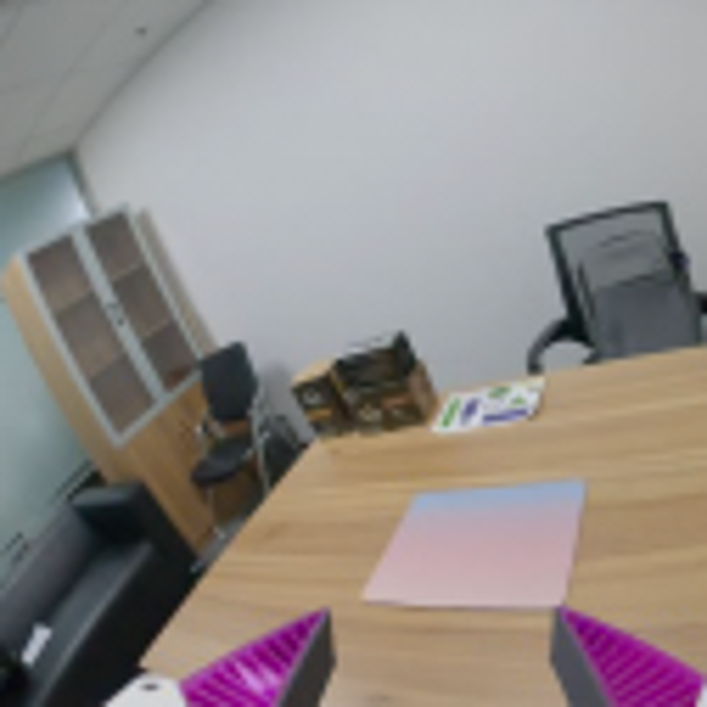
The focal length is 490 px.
- The pale pink mouse mat seen at (485, 541): more than 100 centimetres from the lens or not? Yes or no?
- no
- Determine the distance from the point at (75, 575) to the pale pink mouse mat seen at (485, 541).
- 221 centimetres
- Need to know the nearer one: the wooden desk seen at (642, 474) or the black office chair seen at (625, 288).
- the wooden desk
